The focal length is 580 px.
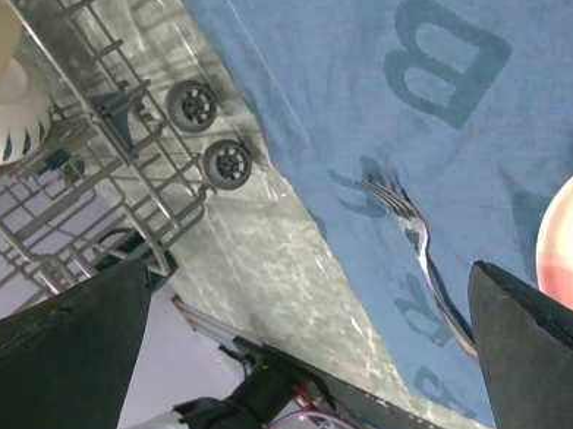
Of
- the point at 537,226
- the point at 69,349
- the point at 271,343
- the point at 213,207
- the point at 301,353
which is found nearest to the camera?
the point at 69,349

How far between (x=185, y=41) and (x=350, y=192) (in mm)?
151

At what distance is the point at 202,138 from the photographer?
46.1cm

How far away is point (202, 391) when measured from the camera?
1.028m

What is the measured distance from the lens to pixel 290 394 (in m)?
0.724

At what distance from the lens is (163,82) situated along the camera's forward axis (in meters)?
0.449

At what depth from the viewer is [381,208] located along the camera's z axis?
32.9cm

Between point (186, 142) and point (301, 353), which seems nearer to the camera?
point (186, 142)

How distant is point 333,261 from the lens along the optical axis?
43.6 cm

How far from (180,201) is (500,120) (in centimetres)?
42.6

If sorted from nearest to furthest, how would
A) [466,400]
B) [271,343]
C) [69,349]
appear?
[69,349]
[466,400]
[271,343]

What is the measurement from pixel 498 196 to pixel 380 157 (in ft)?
0.224

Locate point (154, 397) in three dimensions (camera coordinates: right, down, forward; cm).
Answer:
(-21.9, 30.6, 98.0)

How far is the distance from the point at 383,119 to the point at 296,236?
0.634ft

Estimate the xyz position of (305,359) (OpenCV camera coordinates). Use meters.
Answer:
(0.023, 0.166, 0.661)

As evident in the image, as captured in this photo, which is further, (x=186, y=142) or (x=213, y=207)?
(x=213, y=207)

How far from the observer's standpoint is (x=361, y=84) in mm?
271

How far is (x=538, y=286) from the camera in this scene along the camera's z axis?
10.67 inches

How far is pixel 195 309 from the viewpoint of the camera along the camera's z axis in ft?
3.008

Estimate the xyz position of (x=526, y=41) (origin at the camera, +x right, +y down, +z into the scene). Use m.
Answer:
(0.083, -0.060, 0.193)

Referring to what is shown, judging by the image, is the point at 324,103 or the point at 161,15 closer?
the point at 324,103

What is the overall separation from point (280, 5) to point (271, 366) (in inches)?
21.18

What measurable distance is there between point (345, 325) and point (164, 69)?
25.9cm
